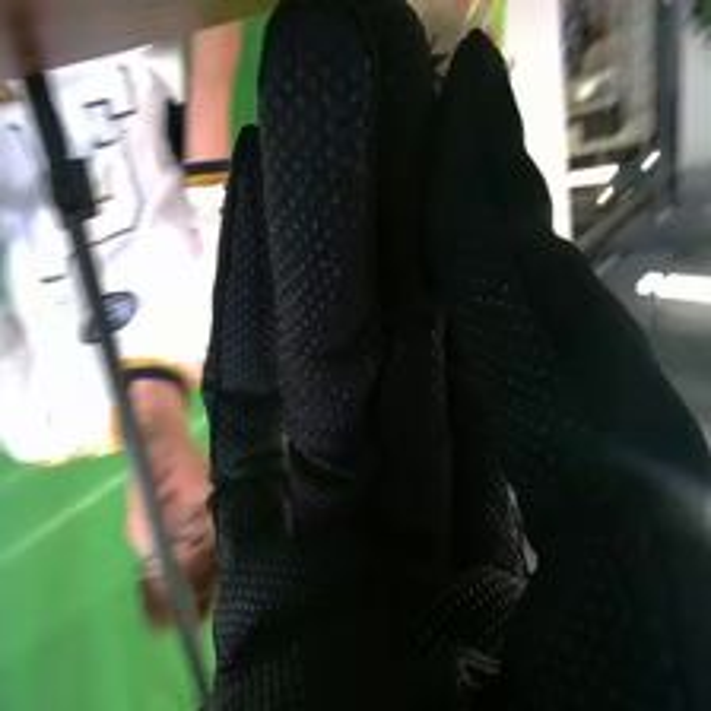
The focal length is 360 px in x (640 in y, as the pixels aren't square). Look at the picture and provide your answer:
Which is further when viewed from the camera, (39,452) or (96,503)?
(96,503)

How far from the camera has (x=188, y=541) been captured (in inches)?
27.90

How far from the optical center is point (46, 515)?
0.97 metres

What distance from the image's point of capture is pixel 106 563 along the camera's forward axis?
1.06 metres

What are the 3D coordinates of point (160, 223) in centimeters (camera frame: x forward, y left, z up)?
(66.5, 37.1, 13.6)

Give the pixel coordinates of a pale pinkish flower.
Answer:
(452, 23)

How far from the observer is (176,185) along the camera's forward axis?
0.67m

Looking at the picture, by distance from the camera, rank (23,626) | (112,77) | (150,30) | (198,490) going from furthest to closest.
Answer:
(23,626)
(198,490)
(112,77)
(150,30)

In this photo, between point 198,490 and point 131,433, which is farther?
point 198,490

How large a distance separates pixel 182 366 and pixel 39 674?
0.77 m

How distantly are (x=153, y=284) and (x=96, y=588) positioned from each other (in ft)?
2.36

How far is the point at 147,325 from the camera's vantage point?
681 millimetres

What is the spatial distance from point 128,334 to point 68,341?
98mm

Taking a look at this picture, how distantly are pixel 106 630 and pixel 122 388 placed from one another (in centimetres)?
100.4

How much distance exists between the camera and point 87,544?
1.03 metres

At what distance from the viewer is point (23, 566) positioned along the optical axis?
3.146ft

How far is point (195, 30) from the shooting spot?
1.098 ft

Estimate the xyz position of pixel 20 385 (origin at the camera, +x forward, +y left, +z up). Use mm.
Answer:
(650, 618, -34)
